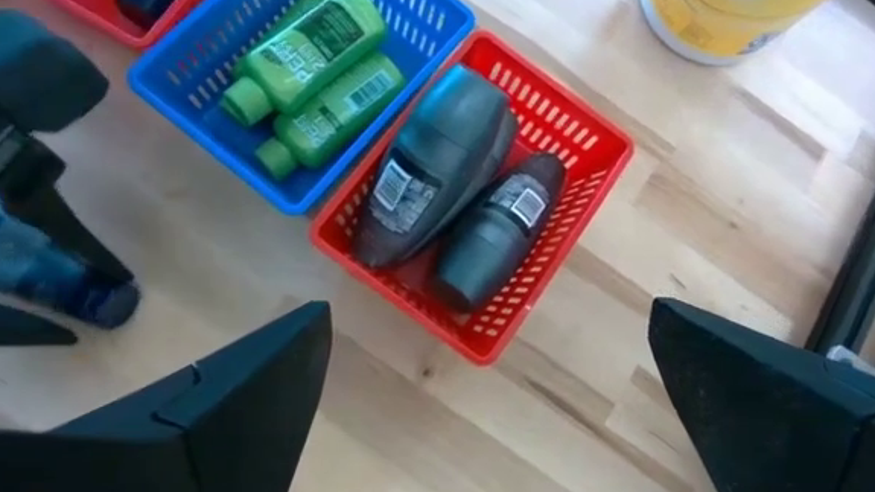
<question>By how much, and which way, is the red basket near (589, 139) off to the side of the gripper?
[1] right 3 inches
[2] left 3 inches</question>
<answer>1</answer>
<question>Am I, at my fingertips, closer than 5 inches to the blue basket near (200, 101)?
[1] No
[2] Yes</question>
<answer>1</answer>
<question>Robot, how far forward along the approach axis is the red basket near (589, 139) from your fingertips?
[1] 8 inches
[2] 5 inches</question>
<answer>1</answer>
